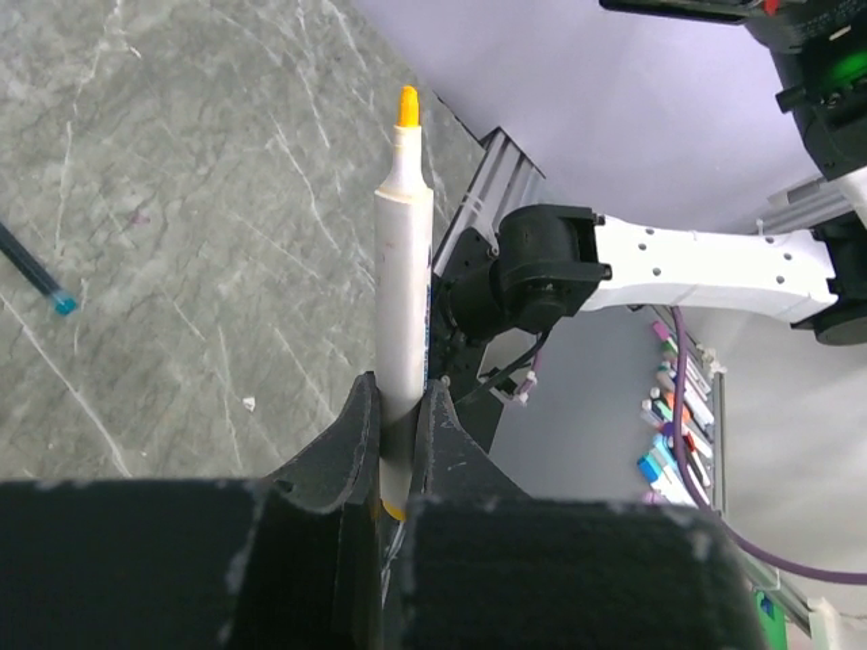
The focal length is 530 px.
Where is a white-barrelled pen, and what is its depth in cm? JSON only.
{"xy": [404, 197], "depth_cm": 10.4}
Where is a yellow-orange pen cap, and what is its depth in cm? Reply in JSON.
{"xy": [408, 114], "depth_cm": 9.9}
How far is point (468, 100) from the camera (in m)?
0.655
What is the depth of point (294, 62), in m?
0.475
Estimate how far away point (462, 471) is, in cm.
8.2
